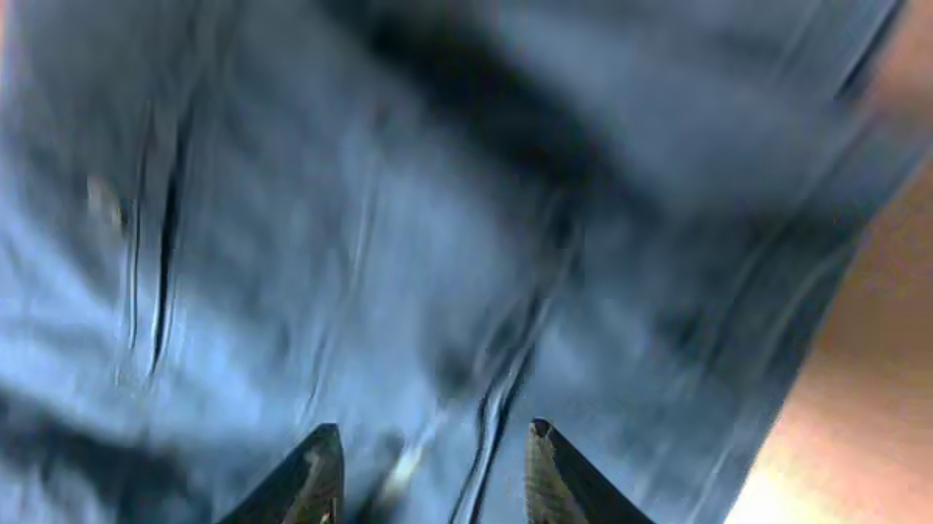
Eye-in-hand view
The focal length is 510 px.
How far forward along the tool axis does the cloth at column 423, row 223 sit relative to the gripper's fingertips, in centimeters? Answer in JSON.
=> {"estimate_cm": 7.8}
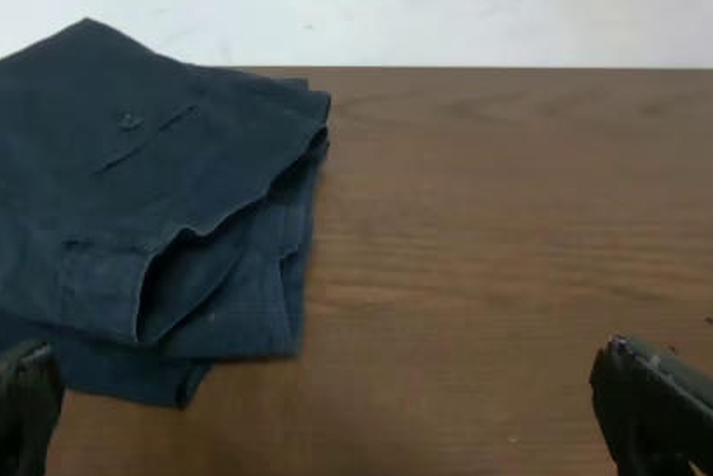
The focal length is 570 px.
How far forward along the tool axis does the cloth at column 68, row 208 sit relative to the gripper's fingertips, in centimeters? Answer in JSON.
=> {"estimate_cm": 16.9}
